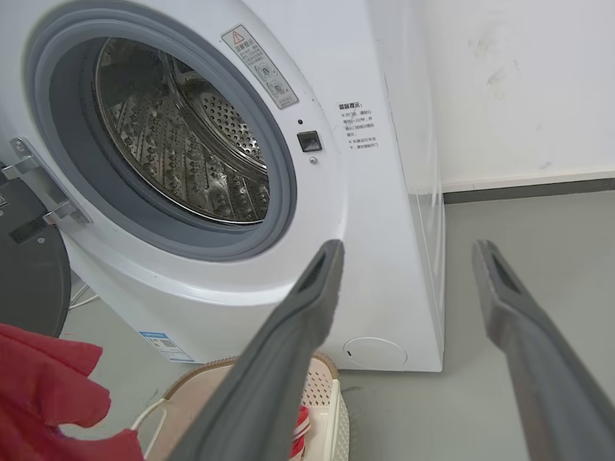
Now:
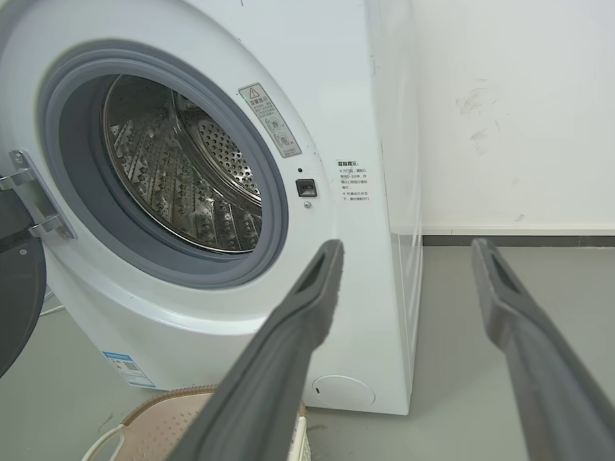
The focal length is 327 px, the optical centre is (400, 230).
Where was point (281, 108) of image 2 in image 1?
[271, 52]
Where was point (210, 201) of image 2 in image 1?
[223, 176]
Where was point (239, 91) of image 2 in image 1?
[222, 37]
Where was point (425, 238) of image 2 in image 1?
[446, 196]
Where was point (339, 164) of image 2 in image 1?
[340, 107]
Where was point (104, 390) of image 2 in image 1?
[148, 368]
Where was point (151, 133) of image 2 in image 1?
[153, 112]
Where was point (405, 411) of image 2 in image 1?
[439, 368]
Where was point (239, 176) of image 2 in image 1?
[249, 148]
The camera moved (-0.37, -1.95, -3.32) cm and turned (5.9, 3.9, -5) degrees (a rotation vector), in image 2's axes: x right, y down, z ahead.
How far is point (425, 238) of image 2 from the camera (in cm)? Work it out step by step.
Match in image 1: (446, 196)
Lens distortion: small
Corrected for the turn = (446, 196) rotated by (-5.9, -3.9, 5) degrees = (425, 233)
Parallax in y = 233 - 238 = -5 px, too small to triangulate
Depth by eye ≈ 112.2 cm
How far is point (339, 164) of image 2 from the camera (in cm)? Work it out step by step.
Match in image 1: (340, 107)
Lens distortion: small
Corrected for the turn = (340, 107) rotated by (-5.9, -3.9, 5) degrees = (328, 137)
Parallax in y = 137 - 164 = -27 px
Pixels from centre = 137 - 230 = -93 px
Depth = (focal length × move down - pixels from centre × move ahead) / parallax = (327 × (-1.95) - (-93) × (-3.32)) / (-27) = (-637.65 - 308.76) / (-27) = -946.41 / (-27) = 35.1 cm
